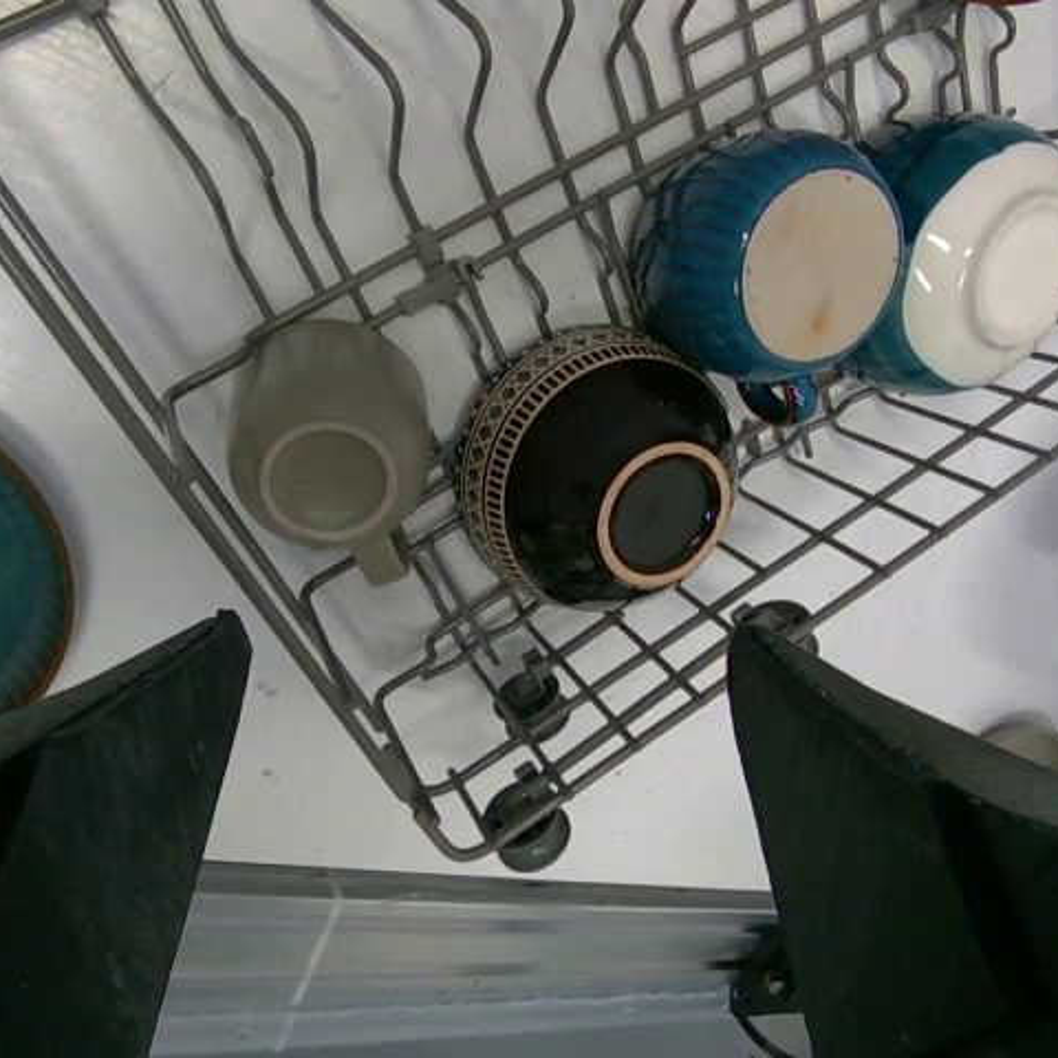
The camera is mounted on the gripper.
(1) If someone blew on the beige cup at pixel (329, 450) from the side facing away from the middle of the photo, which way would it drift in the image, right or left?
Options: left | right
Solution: right
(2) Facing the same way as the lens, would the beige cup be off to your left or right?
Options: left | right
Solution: left
